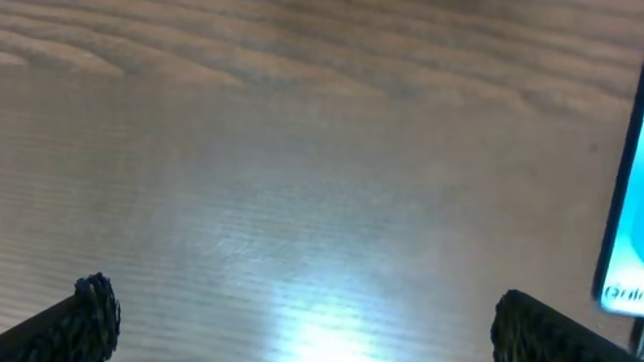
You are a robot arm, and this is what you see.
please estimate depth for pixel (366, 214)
26.6 cm
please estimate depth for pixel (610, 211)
26.6 cm
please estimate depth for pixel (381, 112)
25.6 cm
